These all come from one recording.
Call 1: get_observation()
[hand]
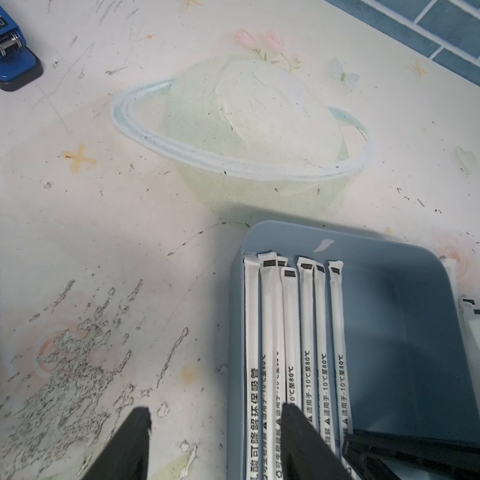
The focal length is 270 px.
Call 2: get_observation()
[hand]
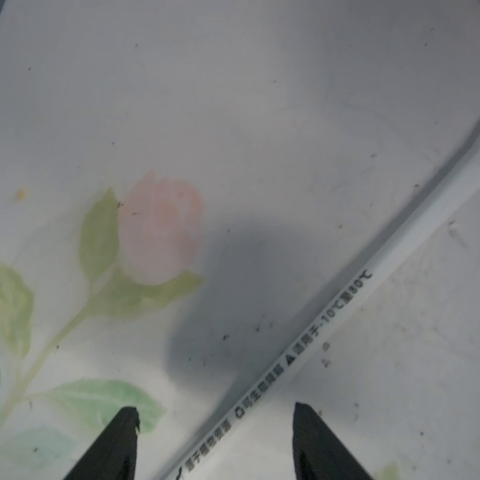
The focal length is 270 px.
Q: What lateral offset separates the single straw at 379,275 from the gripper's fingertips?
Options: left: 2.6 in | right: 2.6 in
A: right: 2.6 in
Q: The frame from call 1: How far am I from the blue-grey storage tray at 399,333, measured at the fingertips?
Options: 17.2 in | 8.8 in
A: 8.8 in
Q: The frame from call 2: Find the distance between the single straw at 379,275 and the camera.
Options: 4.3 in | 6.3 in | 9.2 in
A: 4.3 in
